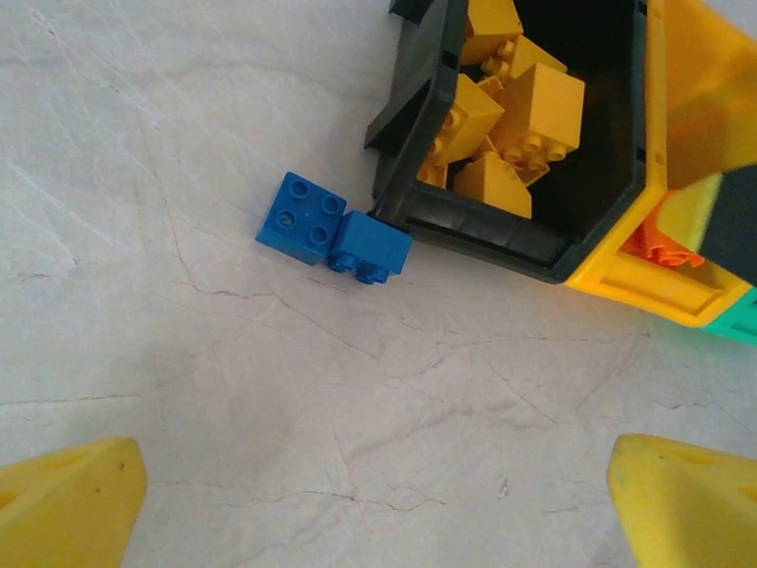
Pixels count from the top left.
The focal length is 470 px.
The side of the image the small blue studded plastic brick at (x=303, y=218) must move toward to reach the black plastic bin at (x=597, y=36) is the right.
Sliding the small blue studded plastic brick at (x=303, y=218) over to the black plastic bin at (x=597, y=36) would move it in the image in this vertical direction: up.
